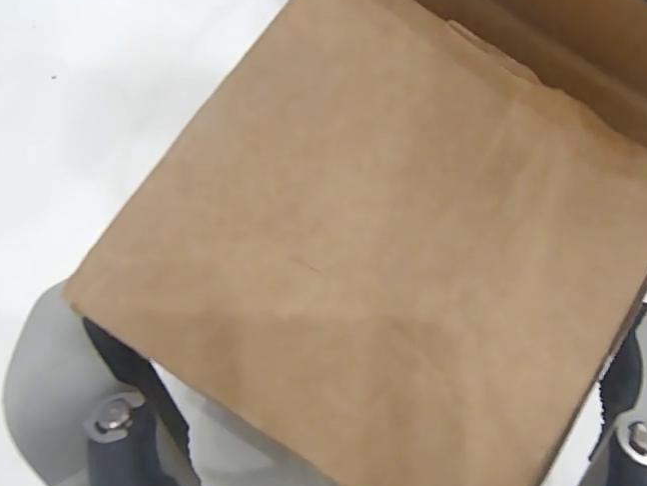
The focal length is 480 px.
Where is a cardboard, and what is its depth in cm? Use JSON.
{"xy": [394, 248], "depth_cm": 8.9}
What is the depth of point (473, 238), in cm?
9.1
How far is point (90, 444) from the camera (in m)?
0.078
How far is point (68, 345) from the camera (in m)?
0.086
